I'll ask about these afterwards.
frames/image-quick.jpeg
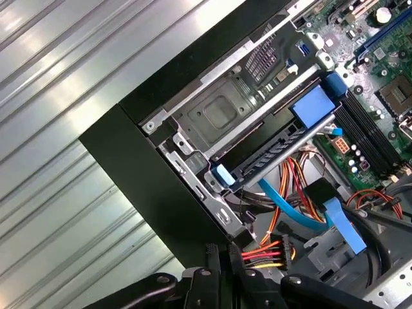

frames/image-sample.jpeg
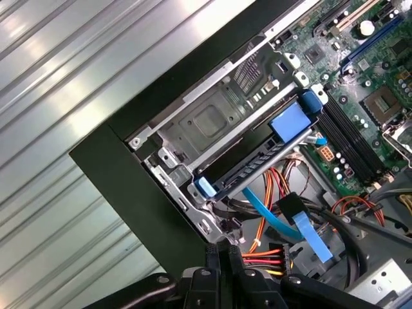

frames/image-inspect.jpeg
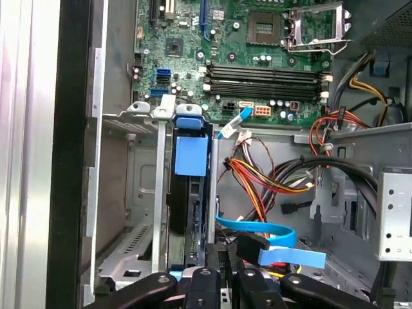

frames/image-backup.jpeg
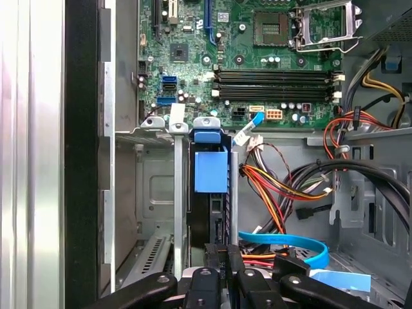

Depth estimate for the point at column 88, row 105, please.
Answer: approximately 149 millimetres
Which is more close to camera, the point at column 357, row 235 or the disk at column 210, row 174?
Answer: the disk at column 210, row 174
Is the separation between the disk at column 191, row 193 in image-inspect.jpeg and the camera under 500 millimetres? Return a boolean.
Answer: true
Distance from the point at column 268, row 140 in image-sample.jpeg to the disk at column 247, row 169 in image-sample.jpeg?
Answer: approximately 28 millimetres
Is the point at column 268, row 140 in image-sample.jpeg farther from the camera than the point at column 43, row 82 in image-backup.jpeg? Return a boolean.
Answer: false
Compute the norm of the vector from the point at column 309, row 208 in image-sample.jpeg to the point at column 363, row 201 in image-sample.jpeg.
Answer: approximately 76 millimetres
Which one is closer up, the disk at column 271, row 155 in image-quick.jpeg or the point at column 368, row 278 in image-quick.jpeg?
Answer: the disk at column 271, row 155 in image-quick.jpeg
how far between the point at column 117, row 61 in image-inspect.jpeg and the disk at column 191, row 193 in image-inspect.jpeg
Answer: approximately 177 millimetres
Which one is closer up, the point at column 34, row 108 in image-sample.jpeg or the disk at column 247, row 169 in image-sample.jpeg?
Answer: the disk at column 247, row 169 in image-sample.jpeg
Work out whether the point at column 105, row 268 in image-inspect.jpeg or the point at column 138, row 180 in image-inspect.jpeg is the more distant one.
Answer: the point at column 138, row 180 in image-inspect.jpeg
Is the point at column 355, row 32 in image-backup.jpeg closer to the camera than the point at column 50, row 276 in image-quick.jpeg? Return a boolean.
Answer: true
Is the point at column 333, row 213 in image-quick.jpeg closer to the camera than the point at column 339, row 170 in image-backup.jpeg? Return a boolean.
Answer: true
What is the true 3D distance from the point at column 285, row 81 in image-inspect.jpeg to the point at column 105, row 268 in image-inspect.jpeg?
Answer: approximately 282 millimetres
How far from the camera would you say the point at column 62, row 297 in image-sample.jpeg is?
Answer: approximately 361 millimetres
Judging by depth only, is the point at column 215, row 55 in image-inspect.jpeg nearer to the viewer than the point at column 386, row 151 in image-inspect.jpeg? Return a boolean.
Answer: false
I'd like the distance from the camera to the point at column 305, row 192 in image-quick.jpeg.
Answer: approximately 150 millimetres
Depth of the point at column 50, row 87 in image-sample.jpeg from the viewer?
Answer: approximately 356 millimetres
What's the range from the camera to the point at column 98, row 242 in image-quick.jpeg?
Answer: approximately 350 millimetres
